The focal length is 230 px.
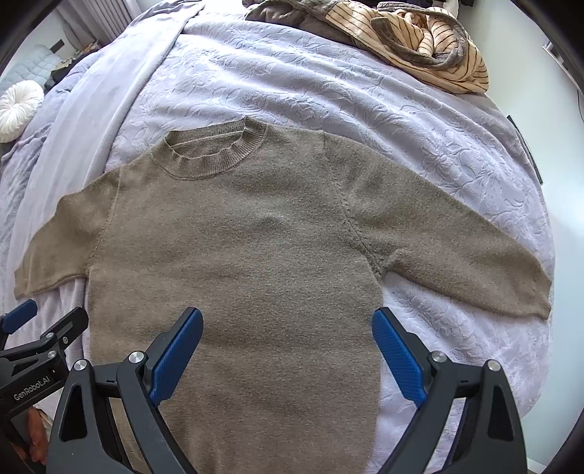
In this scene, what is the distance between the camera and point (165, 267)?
235mm

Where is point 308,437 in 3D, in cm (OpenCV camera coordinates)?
(2.3, 20.4, 17.8)

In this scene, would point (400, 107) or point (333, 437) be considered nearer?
point (333, 437)

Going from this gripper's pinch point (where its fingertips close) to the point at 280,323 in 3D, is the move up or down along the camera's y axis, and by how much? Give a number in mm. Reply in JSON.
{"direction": "down", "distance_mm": 39}

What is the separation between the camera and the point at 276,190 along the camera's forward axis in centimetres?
25.3

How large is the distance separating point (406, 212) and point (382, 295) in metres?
0.103

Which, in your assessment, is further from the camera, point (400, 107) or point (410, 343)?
point (400, 107)

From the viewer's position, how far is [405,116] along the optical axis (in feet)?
0.833

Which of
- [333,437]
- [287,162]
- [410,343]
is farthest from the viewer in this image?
[287,162]

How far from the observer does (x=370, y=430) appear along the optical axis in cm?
17.3

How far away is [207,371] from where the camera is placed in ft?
0.667

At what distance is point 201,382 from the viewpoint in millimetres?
198

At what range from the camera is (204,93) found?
29.8cm

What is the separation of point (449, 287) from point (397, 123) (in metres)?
0.229

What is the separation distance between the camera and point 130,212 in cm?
25.8

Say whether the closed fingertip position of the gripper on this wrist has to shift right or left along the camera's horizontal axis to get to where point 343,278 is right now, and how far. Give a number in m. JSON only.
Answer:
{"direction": "right", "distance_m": 0.057}

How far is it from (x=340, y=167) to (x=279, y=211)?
0.094 metres

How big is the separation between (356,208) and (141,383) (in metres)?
0.247

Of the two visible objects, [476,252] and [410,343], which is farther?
[476,252]

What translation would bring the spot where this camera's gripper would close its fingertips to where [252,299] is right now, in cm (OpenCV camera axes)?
(-3.7, 1.5, 9.6)

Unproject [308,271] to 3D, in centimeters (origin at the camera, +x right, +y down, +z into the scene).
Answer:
(2.2, 2.3, 23.1)

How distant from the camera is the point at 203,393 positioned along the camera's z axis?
19.3 cm

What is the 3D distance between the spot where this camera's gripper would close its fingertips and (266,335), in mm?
102

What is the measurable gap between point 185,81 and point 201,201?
291 mm

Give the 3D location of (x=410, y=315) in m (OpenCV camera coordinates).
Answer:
(0.139, 0.076, 0.219)

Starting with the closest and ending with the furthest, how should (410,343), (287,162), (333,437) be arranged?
(410,343)
(333,437)
(287,162)

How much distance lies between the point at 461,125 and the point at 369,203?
25.2cm
